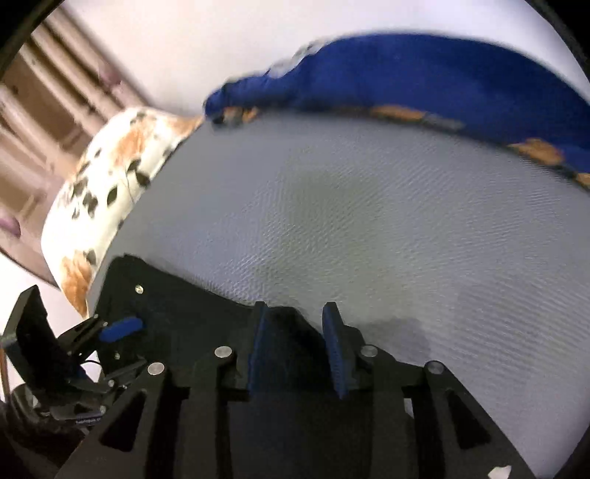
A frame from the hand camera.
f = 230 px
camera to point (x=451, y=95) distance pls
In inches, please. Leave out the unit.
Answer: 6.1
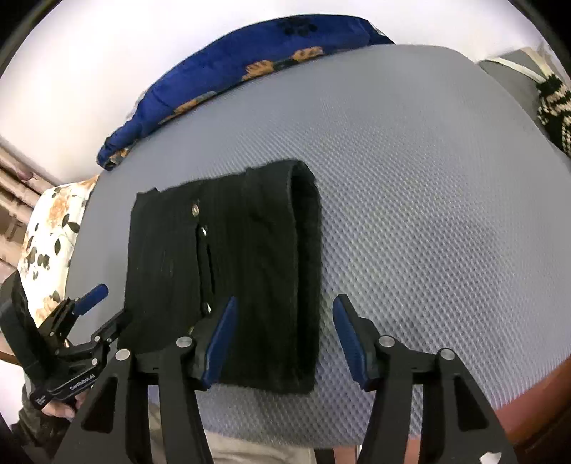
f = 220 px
camera to point (x=293, y=282) distance pls
In inches, please. Leave out the unit.
Answer: 5.7
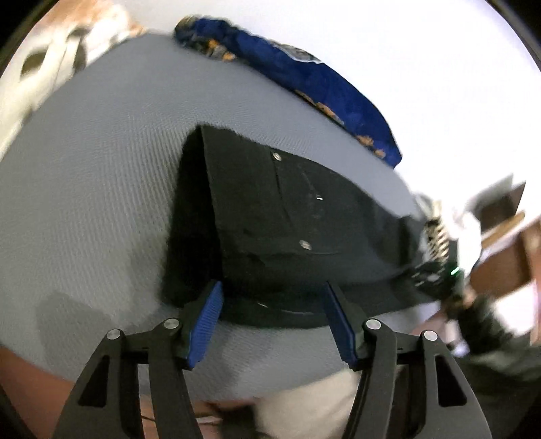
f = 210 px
camera to point (x=118, y=125) distance pls
In inches, please. Leave out the unit.
Answer: 6.3
